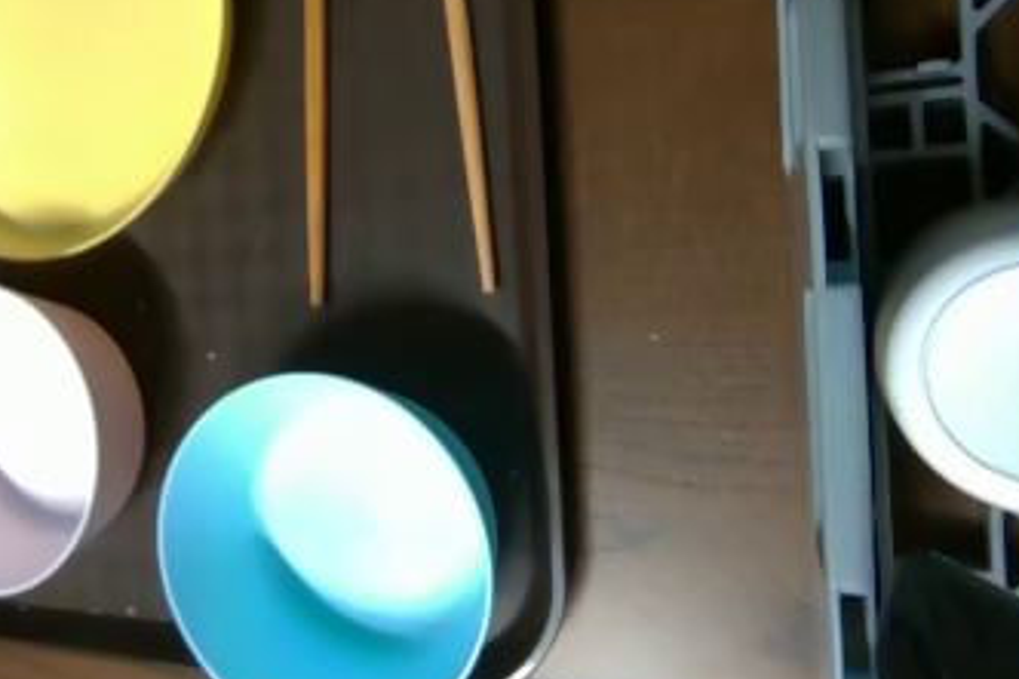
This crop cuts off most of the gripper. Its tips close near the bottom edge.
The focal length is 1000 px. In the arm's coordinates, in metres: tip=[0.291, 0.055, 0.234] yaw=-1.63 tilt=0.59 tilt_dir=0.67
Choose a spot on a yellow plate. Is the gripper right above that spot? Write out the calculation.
Yellow plate: pixel (47, 23)
Spot straight below the gripper: (683, 395)
Gap right in the picture: about -0.252 m
Gap up in the picture: about 0.140 m
Picture right, in the arm's axes = (cos(yaw), sin(yaw)) = (cos(-1.63), sin(-1.63)) = (-0.059, -0.998)
Picture up, in the arm's axes = (-sin(yaw), cos(yaw)) = (0.998, -0.059)
Move = gap right * picture right + gap up * picture up = -0.252 * (-0.059, -0.998) + 0.140 * (0.998, -0.059) = (0.155, 0.243) m
Goal = tip + move = (0.291, 0.055) + (0.155, 0.243) = (0.446, 0.298) m
Distance to move = sqrt(0.155^2 + 0.243^2) = 0.288 m
Lined up (within 0.02 m)? 0.288 >= 0.02, so no
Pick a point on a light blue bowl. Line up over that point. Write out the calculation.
Light blue bowl: pixel (339, 671)
Spot straight below the gripper: (683, 395)
Gap right in the picture: about -0.112 m
Gap up in the picture: about -0.102 m
Picture right, in the arm's axes = (cos(yaw), sin(yaw)) = (cos(-1.63), sin(-1.63)) = (-0.059, -0.998)
Picture up, in the arm's axes = (-sin(yaw), cos(yaw)) = (0.998, -0.059)
Move = gap right * picture right + gap up * picture up = -0.112 * (-0.059, -0.998) + (-0.102) * (0.998, -0.059) = (-0.095, 0.118) m
Goal = tip + move = (0.291, 0.055) + (-0.095, 0.118) = (0.196, 0.173) m
Distance to move = sqrt((-0.095)^2 + 0.118^2) = 0.151 m
Lined up to begin with (within 0.02 m)? 0.151 >= 0.02, so no
